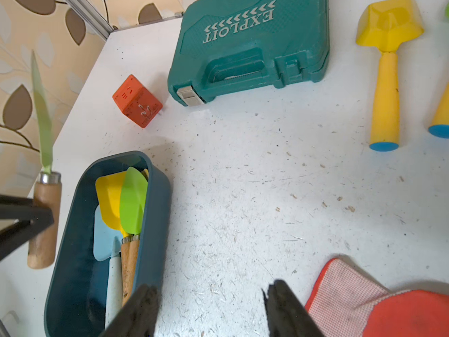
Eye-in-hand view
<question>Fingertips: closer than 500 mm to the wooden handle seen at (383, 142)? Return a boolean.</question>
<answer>true</answer>
